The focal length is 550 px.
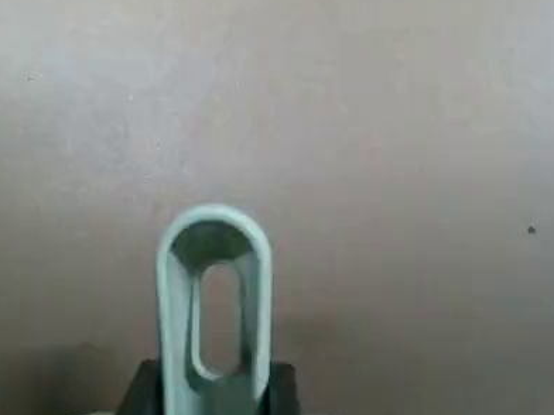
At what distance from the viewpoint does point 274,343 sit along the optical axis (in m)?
0.228

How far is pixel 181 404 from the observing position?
14.6 cm

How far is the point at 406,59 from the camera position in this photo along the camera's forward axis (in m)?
0.251

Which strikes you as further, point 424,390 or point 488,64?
point 488,64

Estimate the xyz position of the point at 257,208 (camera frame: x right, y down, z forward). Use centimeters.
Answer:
(-0.9, 0.0, 23.8)

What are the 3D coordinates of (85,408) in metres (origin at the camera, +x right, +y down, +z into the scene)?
(-0.079, 0.084, 0.221)

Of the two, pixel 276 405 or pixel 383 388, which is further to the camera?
pixel 383 388

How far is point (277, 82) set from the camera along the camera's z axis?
9.76 inches

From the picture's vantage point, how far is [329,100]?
247mm

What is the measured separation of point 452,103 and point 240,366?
0.515 feet

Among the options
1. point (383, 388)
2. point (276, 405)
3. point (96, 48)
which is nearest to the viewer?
point (276, 405)

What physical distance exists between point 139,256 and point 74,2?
12.4 centimetres

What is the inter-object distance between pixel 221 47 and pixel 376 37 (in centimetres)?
7.1

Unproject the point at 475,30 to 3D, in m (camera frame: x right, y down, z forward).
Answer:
(0.090, -0.081, 0.255)

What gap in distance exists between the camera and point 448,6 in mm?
257

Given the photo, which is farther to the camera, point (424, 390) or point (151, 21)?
point (151, 21)

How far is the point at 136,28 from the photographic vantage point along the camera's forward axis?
0.251 meters

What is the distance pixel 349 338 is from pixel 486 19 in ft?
0.517

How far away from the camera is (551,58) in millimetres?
253

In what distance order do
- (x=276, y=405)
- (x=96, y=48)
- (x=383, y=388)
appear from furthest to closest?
(x=96, y=48) > (x=383, y=388) > (x=276, y=405)

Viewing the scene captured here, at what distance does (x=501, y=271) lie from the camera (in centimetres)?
23.6

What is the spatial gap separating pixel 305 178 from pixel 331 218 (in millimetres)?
20

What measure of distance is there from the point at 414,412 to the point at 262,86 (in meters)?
0.153
